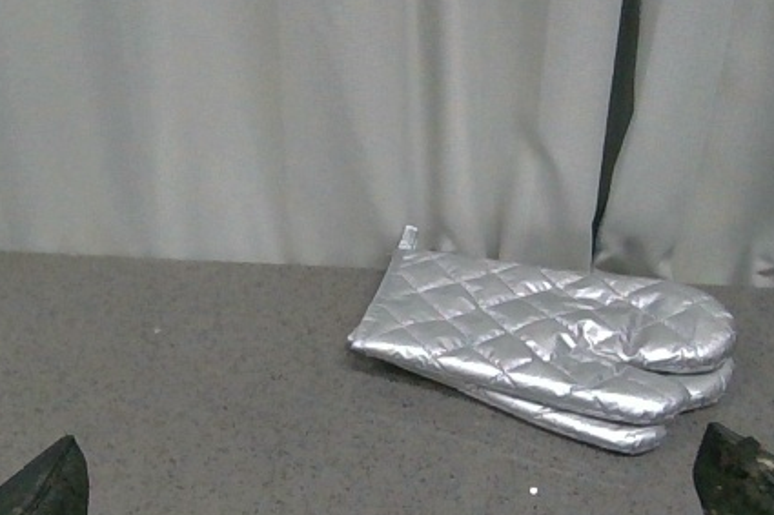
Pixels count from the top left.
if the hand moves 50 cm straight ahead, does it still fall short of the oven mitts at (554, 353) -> no
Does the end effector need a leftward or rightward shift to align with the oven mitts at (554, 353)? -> right
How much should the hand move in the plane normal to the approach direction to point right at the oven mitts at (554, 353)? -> right by 15.3 cm; down by 19.9 cm
